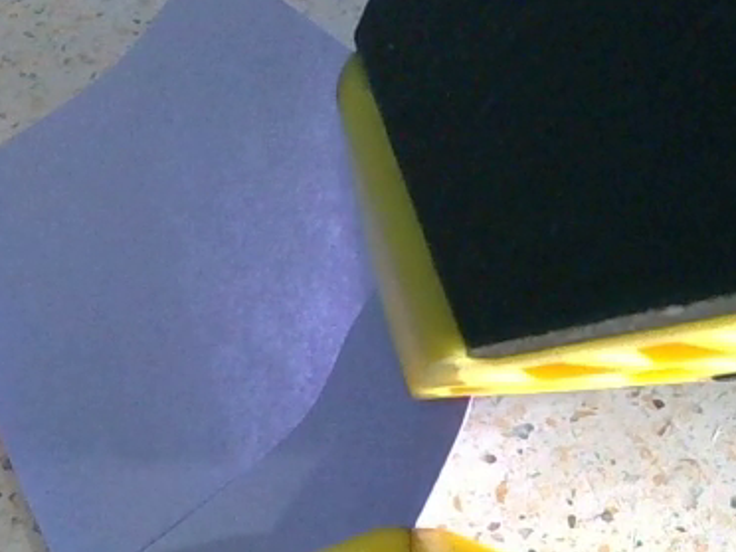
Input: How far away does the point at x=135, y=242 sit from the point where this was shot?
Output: About 15.9 centimeters from the camera.
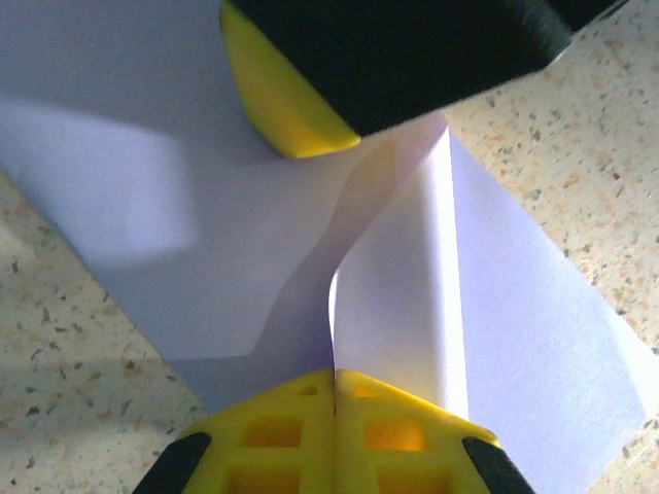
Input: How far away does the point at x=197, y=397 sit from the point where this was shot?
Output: About 9.7 centimeters from the camera.
